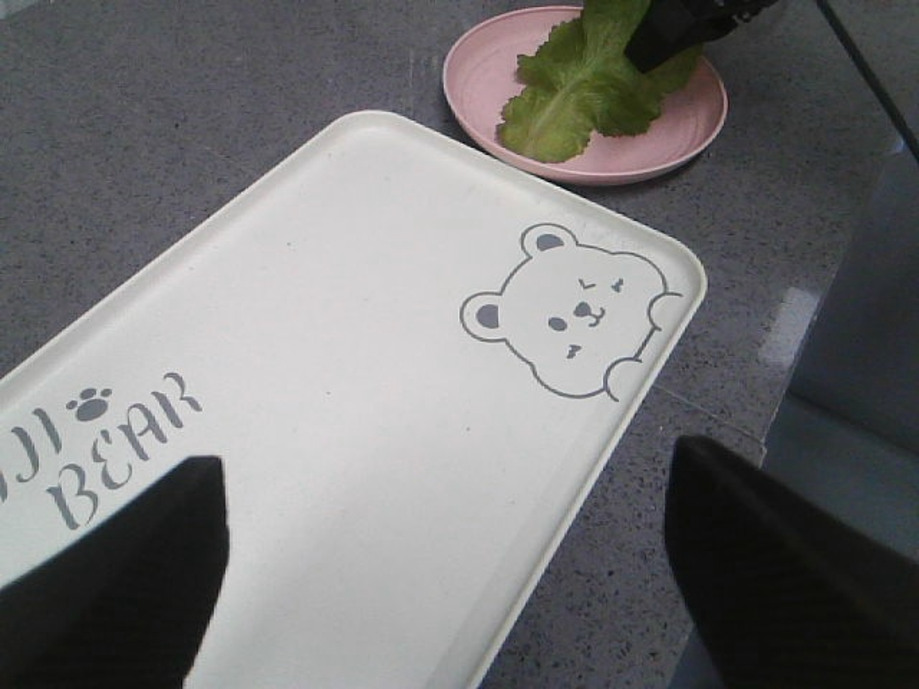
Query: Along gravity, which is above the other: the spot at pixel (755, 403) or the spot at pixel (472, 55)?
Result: It's the spot at pixel (472, 55).
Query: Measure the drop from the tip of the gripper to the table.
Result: I'd estimate 8 inches.
